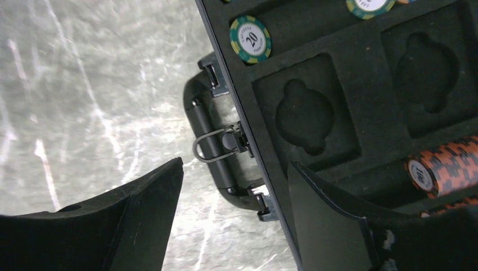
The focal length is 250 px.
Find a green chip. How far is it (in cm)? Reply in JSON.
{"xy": [249, 36], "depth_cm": 20.2}
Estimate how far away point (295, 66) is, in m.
0.207
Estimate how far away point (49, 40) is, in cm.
26.1
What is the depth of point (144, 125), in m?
0.268
